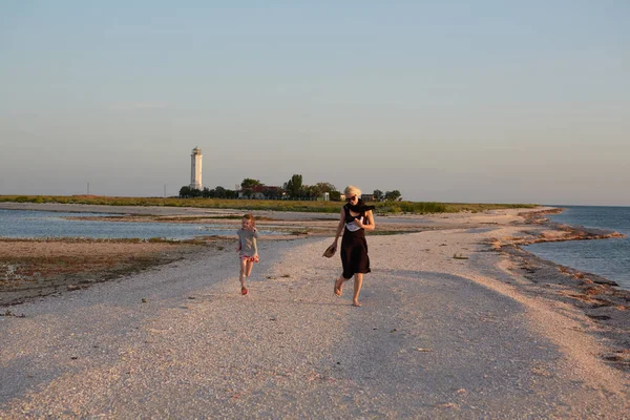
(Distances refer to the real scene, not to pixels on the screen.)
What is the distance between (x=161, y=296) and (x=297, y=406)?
285 inches

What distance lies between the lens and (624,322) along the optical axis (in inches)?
426

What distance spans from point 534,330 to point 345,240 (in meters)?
3.41

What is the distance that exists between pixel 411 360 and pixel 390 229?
38315mm

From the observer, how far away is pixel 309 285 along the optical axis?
46.0 ft

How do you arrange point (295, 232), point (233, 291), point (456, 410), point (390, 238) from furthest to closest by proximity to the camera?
point (295, 232) > point (390, 238) > point (233, 291) > point (456, 410)

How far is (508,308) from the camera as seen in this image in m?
11.3

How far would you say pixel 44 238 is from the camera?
103 ft

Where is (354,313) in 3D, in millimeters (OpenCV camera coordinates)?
(671, 1763, 10523)

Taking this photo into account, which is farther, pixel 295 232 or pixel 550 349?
pixel 295 232

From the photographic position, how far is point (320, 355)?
7.67 m

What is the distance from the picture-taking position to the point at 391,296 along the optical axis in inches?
489

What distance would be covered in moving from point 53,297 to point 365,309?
21.6 feet

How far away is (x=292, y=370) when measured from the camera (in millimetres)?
7016

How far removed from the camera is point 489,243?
99.9ft

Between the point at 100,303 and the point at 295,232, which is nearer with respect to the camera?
the point at 100,303

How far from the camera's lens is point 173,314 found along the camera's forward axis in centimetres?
1011

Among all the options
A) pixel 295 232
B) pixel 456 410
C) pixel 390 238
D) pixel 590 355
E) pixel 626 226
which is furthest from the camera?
pixel 626 226

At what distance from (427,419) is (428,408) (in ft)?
0.89

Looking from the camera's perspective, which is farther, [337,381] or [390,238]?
[390,238]

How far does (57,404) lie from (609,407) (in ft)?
17.1

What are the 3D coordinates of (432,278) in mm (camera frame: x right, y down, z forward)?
(2937, 1725, 15484)

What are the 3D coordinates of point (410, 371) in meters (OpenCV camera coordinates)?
(1.07, 1.82, 6.98)
